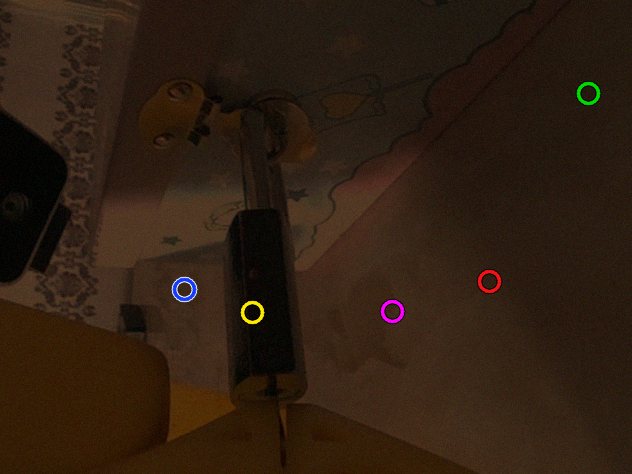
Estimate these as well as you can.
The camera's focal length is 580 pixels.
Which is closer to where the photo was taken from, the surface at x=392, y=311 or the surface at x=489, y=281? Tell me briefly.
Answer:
The surface at x=489, y=281 sits closer.
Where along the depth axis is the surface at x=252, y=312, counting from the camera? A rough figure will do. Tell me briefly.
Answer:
Depth: 9 centimetres.
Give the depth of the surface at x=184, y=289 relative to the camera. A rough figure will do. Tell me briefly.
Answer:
It's about 39 centimetres away.
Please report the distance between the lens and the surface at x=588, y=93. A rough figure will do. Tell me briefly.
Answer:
The camera is 10 centimetres from the surface at x=588, y=93.
